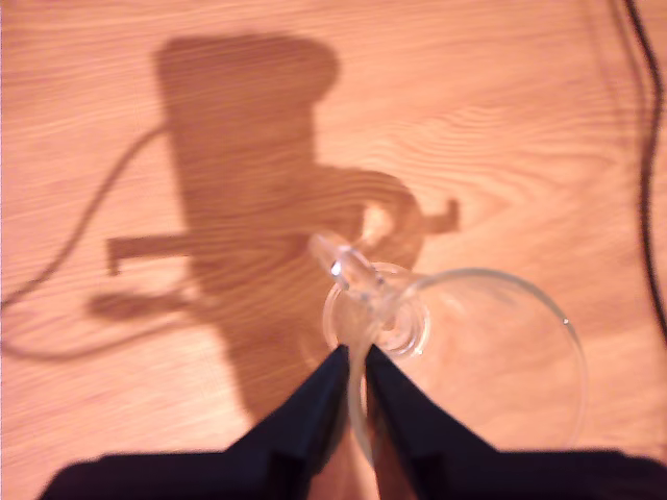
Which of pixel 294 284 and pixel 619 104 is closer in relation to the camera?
pixel 294 284

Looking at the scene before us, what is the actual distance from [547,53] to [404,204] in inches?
5.09

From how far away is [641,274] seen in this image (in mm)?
295

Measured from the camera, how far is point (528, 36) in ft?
0.941

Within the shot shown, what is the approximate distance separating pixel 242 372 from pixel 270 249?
0.069m

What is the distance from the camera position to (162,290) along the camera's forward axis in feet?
0.833

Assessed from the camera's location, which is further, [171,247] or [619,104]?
[619,104]

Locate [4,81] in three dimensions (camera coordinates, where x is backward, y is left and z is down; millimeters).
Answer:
(-246, 178, -93)

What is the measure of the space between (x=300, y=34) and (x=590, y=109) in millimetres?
181

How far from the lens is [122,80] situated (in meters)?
0.254

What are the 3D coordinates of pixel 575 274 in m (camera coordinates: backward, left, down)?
(-0.289, -0.140, 0.009)

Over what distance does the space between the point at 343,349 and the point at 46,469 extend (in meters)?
0.210

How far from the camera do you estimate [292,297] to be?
0.866 ft

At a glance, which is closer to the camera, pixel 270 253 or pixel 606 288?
pixel 270 253

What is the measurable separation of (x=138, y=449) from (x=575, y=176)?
295mm

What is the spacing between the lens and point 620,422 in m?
0.292

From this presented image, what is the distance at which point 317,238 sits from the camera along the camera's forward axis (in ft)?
0.873

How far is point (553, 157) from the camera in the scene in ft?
0.944

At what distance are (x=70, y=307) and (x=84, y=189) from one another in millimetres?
63

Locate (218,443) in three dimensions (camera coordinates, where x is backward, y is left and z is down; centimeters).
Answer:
(-25.7, 6.9, 10.0)

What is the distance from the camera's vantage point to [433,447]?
0.079 m
